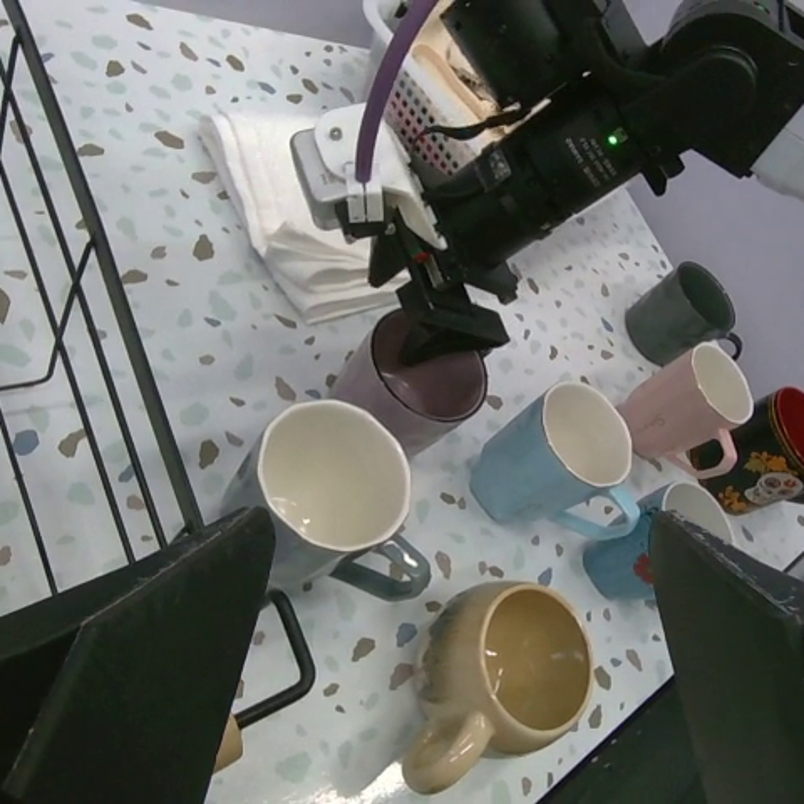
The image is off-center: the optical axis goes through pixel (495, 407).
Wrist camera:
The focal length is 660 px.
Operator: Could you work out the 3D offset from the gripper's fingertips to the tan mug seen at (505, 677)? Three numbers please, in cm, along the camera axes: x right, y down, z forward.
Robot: (1.5, 15.7, 29.0)
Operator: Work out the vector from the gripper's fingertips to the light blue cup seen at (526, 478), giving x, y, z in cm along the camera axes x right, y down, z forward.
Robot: (3.1, 2.5, 31.1)
